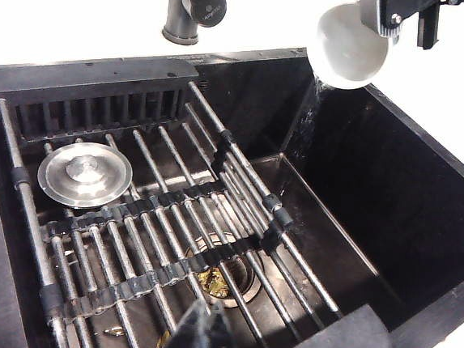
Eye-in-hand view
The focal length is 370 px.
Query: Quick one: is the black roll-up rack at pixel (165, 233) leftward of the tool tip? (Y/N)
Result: Y
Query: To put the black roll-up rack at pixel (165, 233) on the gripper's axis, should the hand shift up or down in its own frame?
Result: down
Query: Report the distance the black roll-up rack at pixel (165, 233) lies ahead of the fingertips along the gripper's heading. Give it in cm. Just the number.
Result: 22.1
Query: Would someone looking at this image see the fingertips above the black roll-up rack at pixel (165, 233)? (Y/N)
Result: N
